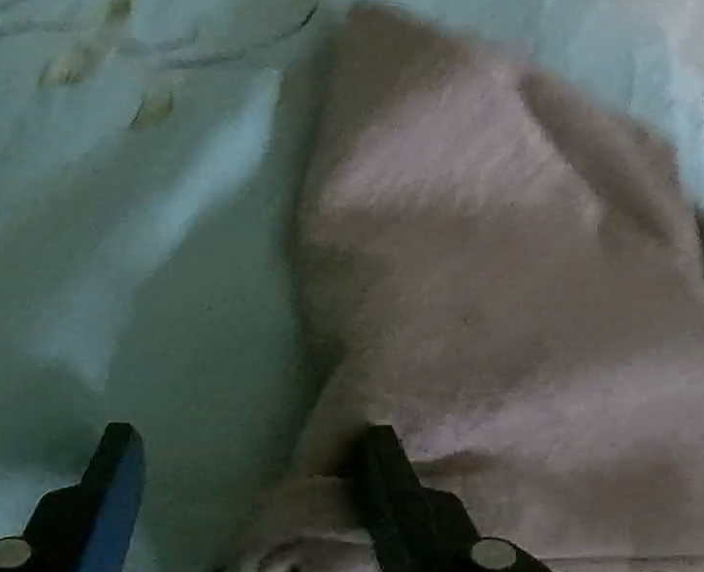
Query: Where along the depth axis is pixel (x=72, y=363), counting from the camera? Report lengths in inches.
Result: 4.8 inches
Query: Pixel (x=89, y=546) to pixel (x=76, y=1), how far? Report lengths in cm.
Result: 17.4 centimeters
